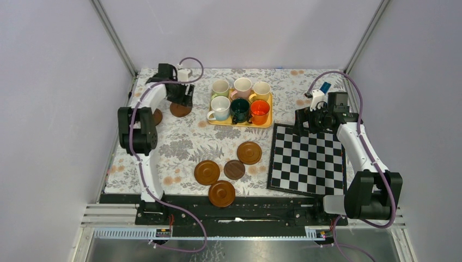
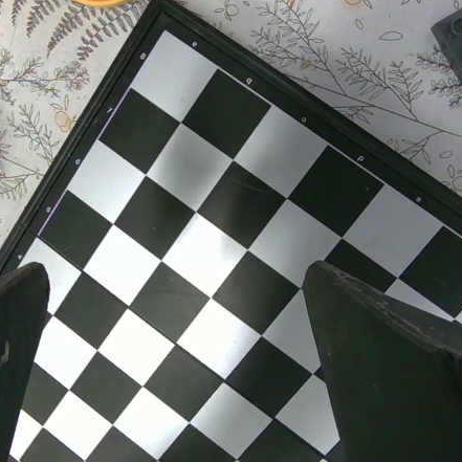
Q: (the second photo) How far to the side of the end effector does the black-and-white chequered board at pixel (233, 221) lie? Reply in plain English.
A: It's 3.1 cm to the right.
